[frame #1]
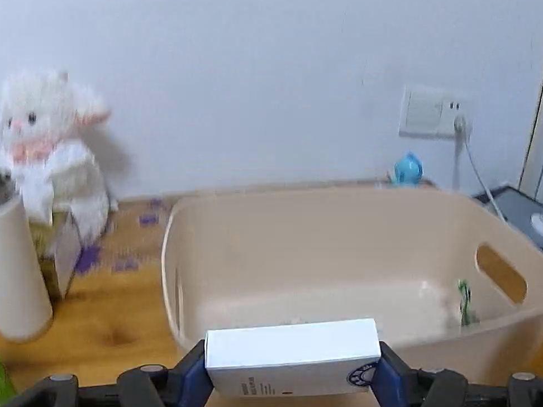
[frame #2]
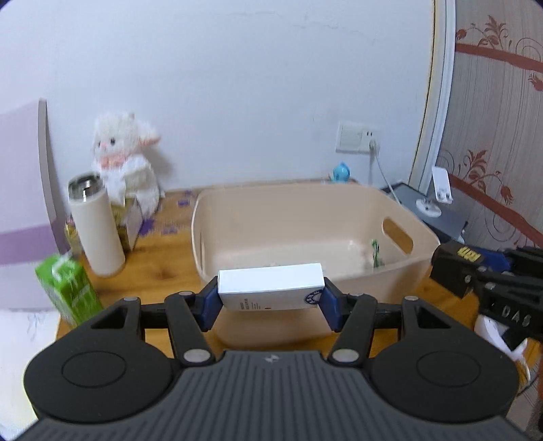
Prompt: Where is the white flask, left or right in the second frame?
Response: left

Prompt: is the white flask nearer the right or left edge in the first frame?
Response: left

